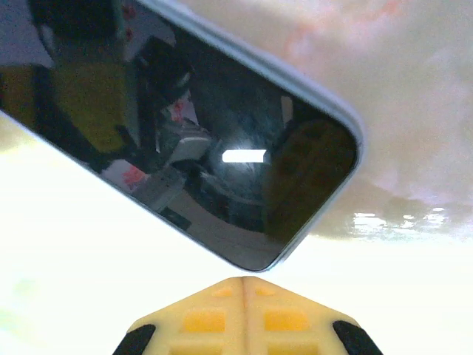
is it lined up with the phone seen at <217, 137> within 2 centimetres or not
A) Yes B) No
B)
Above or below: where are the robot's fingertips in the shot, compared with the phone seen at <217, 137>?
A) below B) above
A)
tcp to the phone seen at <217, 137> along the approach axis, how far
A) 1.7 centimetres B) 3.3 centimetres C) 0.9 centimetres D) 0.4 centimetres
B)
